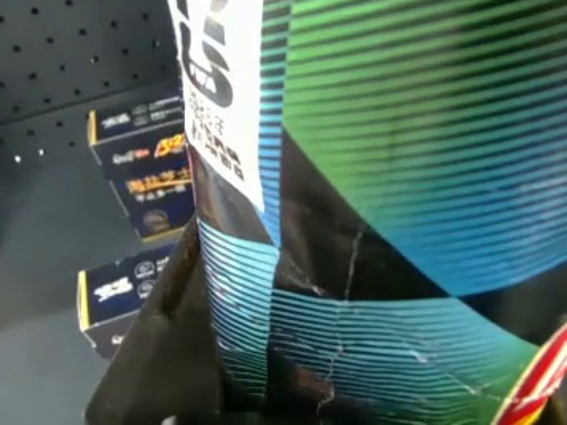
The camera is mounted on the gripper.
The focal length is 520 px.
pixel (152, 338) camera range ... 8 cm
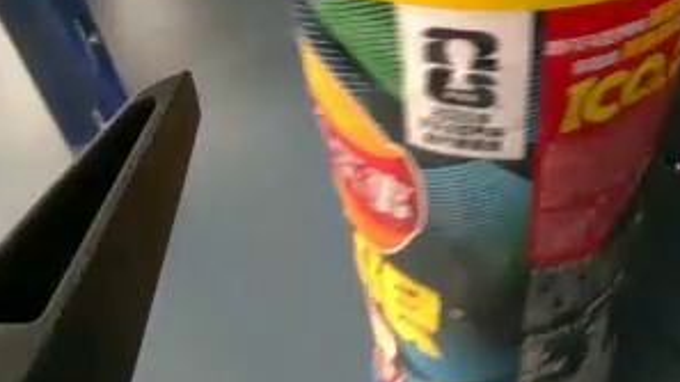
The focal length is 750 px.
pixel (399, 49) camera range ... 10 cm
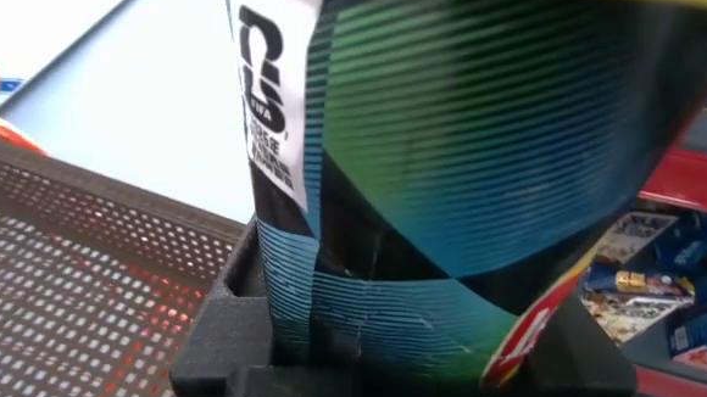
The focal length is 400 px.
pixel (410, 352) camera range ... 6 cm
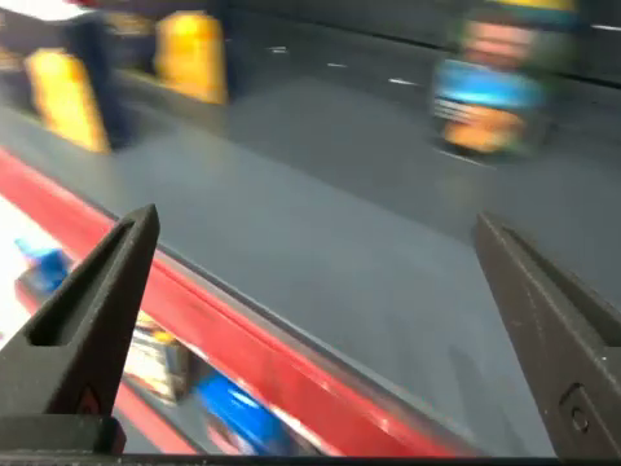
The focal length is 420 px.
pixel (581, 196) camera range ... 33 cm
